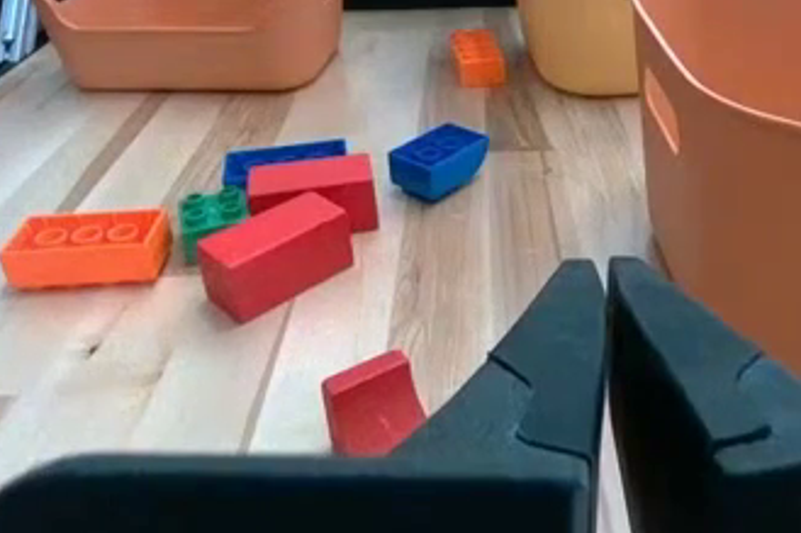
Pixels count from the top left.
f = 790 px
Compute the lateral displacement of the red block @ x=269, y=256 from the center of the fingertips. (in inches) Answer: left by 5in
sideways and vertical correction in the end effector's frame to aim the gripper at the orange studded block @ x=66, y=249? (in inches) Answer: left by 8in / down by 4in
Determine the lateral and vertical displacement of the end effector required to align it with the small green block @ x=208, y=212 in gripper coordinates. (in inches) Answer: left by 6in / down by 4in
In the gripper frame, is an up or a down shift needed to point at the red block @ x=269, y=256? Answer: down
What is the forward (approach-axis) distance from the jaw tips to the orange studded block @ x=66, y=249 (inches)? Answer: 8in
